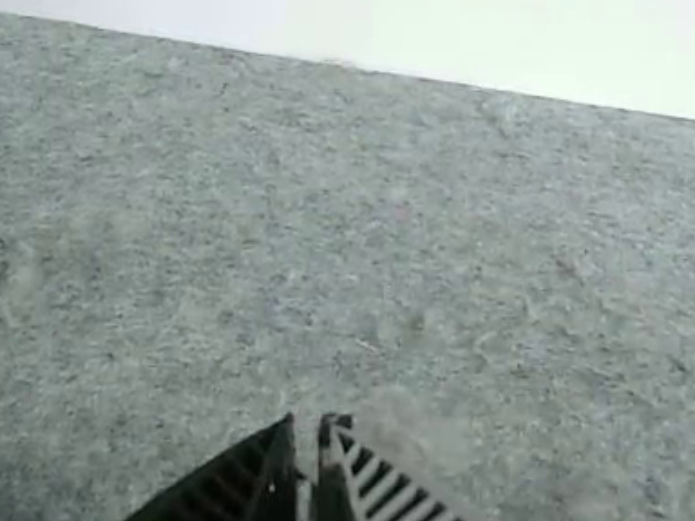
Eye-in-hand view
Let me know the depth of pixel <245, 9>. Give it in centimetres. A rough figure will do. About 43 centimetres.
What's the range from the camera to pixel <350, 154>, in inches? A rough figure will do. Maybe 15 inches.
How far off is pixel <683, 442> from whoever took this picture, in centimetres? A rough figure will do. Roughly 27 centimetres from the viewpoint.
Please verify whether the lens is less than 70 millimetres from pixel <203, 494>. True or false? False
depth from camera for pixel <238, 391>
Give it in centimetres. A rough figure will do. 26 centimetres or so.
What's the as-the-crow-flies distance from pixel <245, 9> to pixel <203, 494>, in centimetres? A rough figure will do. 36 centimetres
